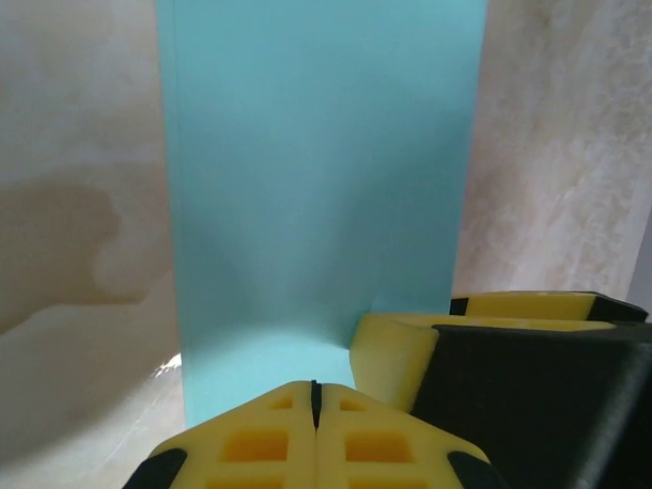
The distance between the lens and the paper near (x=309, y=186) is 115 mm.
The surface at (x=591, y=248) and the surface at (x=95, y=283) differ in depth, and the closer of them is the surface at (x=95, y=283).
Measured from the camera, the closer of the surface at (x=172, y=406) and the surface at (x=50, y=34) is the surface at (x=50, y=34).
The surface at (x=107, y=423) is at a depth of 89 mm.
The surface at (x=218, y=359) sits 106 mm from the camera.
The surface at (x=394, y=68) has a depth from the camera of 129 mm.
